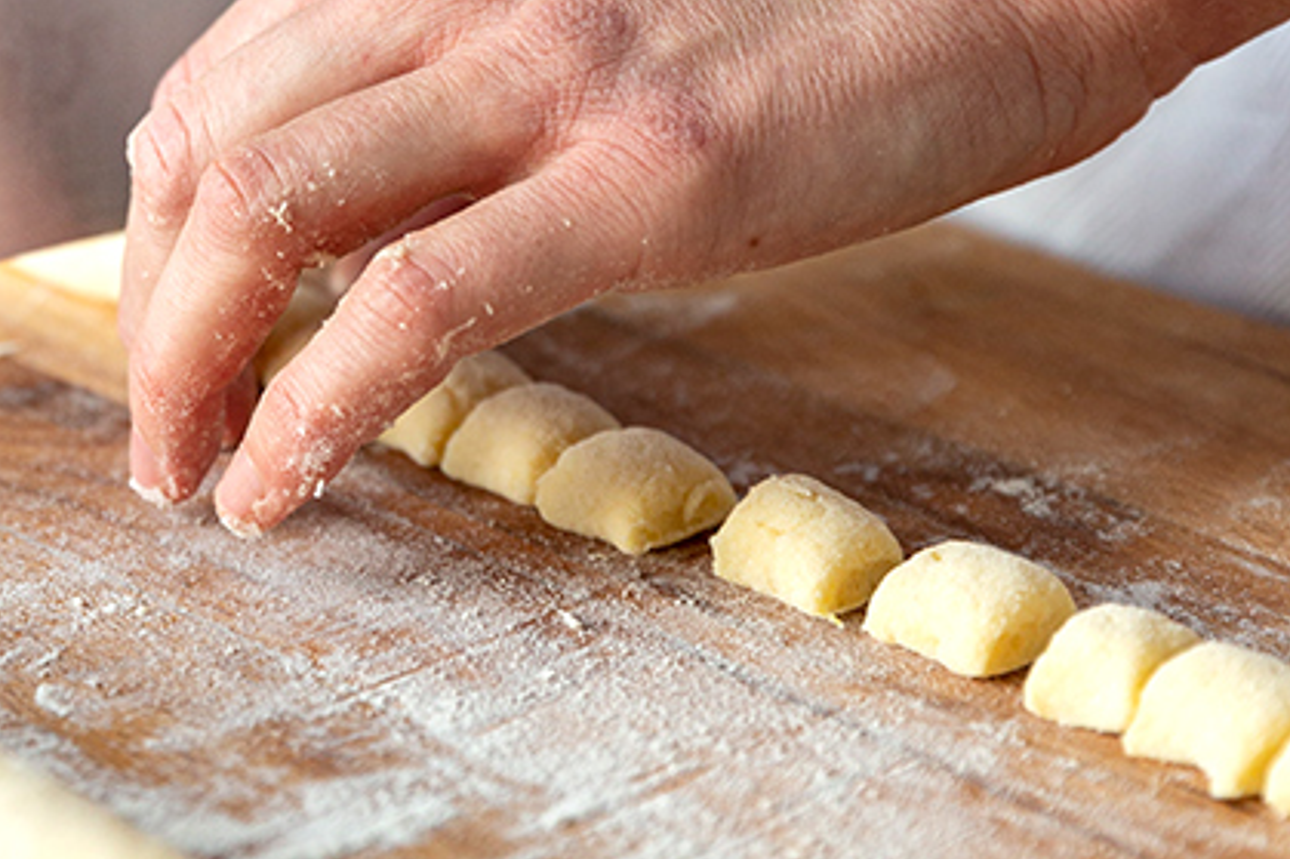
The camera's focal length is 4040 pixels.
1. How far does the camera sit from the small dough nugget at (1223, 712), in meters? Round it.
The estimated depth of the small dough nugget at (1223, 712) from the camera is 0.49 meters.
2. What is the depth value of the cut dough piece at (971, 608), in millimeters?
The distance from the camera to the cut dough piece at (971, 608) is 510 millimeters.
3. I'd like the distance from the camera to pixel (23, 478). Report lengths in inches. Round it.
Seen from the camera, pixel (23, 478) lies at a depth of 22 inches.
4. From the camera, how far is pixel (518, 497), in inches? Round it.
Relative to the camera, pixel (518, 497) sits at a depth of 22 inches.
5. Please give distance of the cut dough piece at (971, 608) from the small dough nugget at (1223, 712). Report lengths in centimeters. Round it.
Between the cut dough piece at (971, 608) and the small dough nugget at (1223, 712), the distance is 4 centimeters.
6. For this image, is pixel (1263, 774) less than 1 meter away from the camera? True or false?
True.
